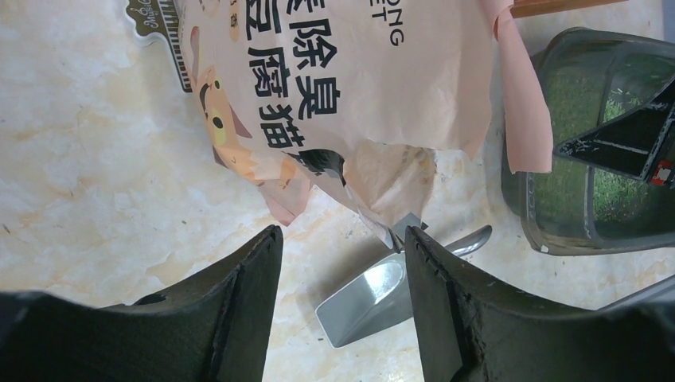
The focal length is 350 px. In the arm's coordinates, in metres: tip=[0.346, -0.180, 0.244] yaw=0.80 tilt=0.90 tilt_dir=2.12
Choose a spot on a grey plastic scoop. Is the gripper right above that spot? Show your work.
Grey plastic scoop: at (368, 305)
Spot straight below the gripper: (279, 208)
Gap right in the picture ≈ 0.106 m
Gap up in the picture ≈ -0.118 m
Picture right, in the arm's axes = (cos(yaw), sin(yaw)) = (cos(0.80), sin(0.80)) = (0.697, 0.717)
Picture up, in the arm's axes = (-sin(yaw), cos(yaw)) = (-0.717, 0.697)
Move = gap right * picture right + gap up * picture up = 0.106 * (0.697, 0.717) + (-0.118) * (-0.717, 0.697) = (0.158, -0.006) m
Target = tip + move = (0.346, -0.180) + (0.158, -0.006) = (0.504, -0.186) m
Length of the move = sqrt(0.158^2 + (-0.006)^2) = 0.158 m
Lined up (within 0.02 m)? 0.158 >= 0.02, so no
